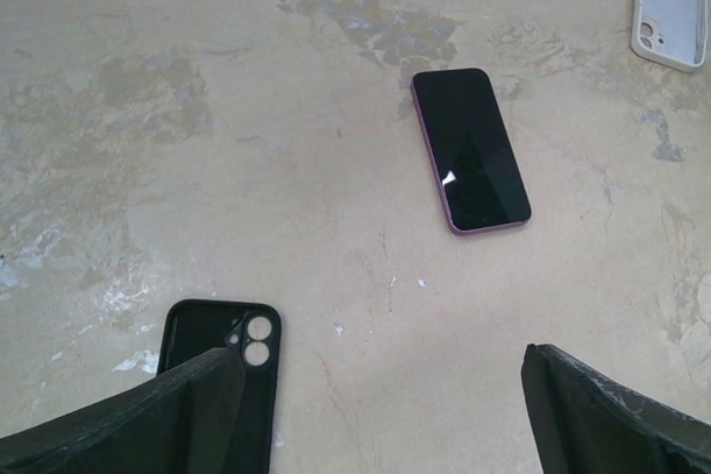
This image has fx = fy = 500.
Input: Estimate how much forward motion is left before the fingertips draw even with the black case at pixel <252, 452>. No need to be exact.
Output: 5 cm
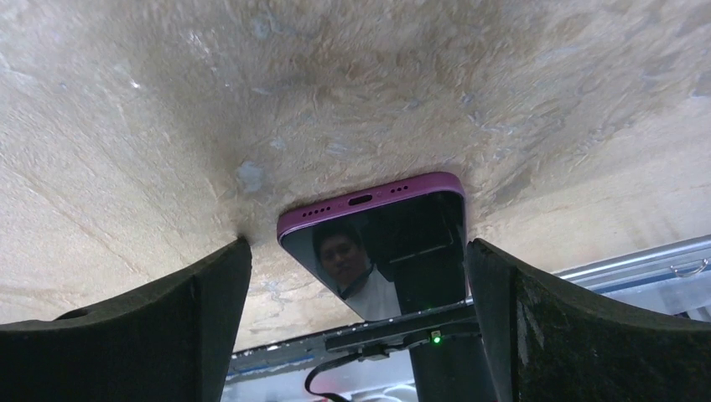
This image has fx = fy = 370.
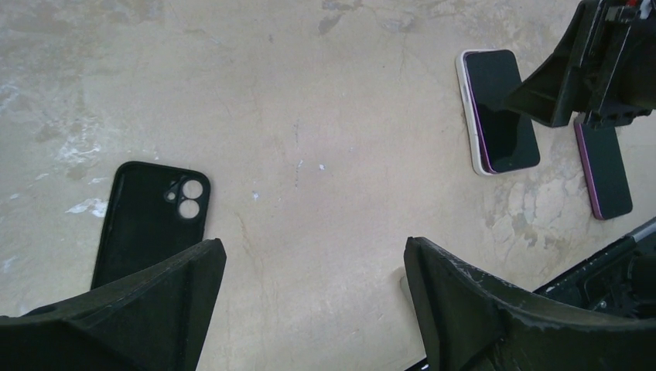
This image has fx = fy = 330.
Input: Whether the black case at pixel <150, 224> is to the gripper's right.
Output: no
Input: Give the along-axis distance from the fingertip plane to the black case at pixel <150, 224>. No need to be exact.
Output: 8 cm
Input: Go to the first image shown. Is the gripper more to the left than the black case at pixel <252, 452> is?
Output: no
